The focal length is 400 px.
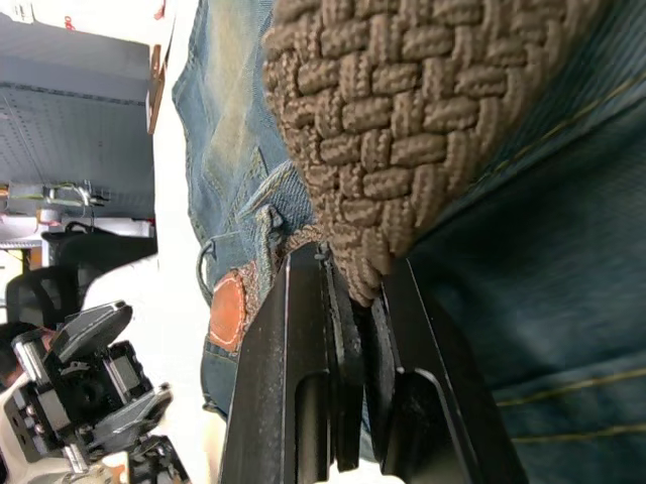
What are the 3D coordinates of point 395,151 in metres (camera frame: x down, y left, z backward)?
(-0.013, -0.011, -0.061)

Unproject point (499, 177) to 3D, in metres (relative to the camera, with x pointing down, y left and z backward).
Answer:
(-0.012, -0.037, -0.082)

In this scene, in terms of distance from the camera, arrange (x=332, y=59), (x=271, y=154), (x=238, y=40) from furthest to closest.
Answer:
1. (x=238, y=40)
2. (x=271, y=154)
3. (x=332, y=59)

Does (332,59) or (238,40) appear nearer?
(332,59)

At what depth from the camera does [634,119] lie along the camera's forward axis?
67 millimetres

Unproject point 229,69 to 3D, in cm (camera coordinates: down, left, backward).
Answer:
(-10.8, 6.0, -25.9)

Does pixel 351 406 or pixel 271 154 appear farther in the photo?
pixel 271 154

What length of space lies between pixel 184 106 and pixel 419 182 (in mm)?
401

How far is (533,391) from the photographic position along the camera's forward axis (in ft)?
0.267

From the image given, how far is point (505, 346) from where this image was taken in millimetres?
86

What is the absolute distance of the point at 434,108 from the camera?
0.192 ft

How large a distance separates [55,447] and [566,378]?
0.271 m

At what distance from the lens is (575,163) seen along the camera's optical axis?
0.244ft

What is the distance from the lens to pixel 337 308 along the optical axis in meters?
0.067

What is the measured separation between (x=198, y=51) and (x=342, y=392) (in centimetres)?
36.1

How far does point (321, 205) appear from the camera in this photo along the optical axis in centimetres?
6.6

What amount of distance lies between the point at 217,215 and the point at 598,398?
0.836ft

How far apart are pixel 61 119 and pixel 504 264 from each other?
1042 mm

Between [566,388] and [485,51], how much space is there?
6.5cm

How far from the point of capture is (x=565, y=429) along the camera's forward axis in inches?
3.01

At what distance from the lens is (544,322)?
0.080m

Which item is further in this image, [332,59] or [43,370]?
[43,370]

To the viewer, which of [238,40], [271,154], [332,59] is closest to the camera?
[332,59]
